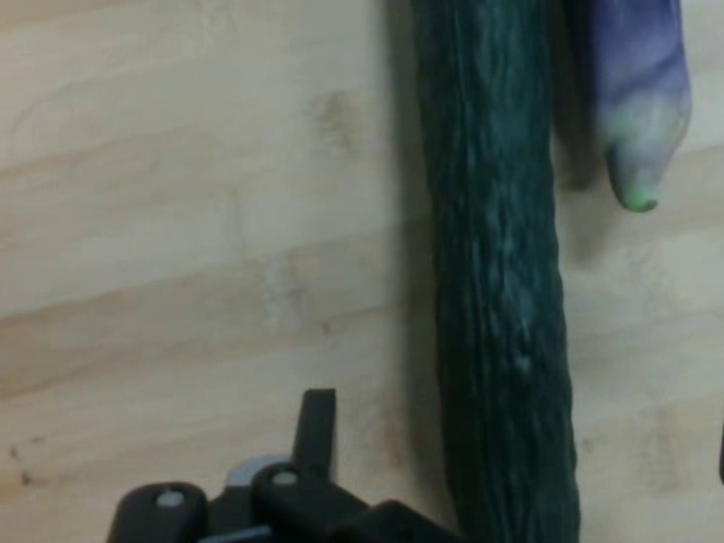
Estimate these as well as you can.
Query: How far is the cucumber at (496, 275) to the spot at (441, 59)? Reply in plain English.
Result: The cucumber at (496, 275) and the spot at (441, 59) are 6.5 cm apart.
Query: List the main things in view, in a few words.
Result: Cucumber, purple vegetable-like object, black gripper, wooden surface
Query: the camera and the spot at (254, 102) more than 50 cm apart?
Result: no
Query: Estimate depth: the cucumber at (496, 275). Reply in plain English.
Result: The cucumber at (496, 275) lies at roughly 22.4 cm from the camera.
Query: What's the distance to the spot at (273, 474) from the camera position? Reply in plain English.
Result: Along the camera's viewing axis, the spot at (273, 474) is 13.0 cm out.
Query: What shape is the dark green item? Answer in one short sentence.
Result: It is long and roughly cylindrical, with a bumpy, ridged surface.
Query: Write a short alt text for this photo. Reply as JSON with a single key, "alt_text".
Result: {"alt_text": "A dark green cucumber and a purple vegetable-like object on a pale wooden surface, with part of a black gripper at the bottom."}
